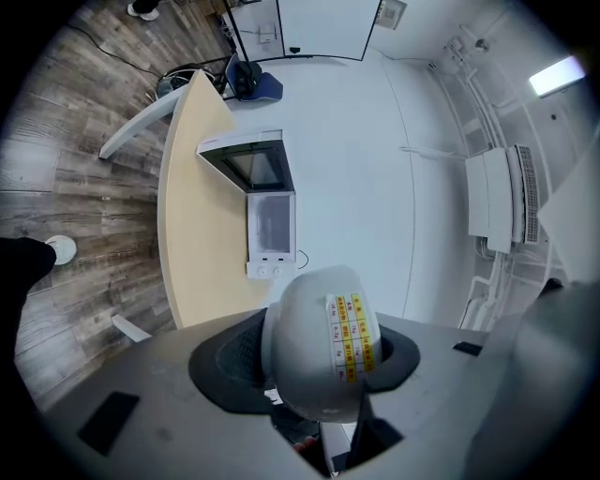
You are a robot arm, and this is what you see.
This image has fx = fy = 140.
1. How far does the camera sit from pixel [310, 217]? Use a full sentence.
Pixel [310, 217] appears at a camera distance of 115.6 cm.
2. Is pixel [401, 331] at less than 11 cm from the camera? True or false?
True.
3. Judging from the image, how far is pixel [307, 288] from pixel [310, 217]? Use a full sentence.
Pixel [307, 288] and pixel [310, 217] sit about 108.6 cm from each other.
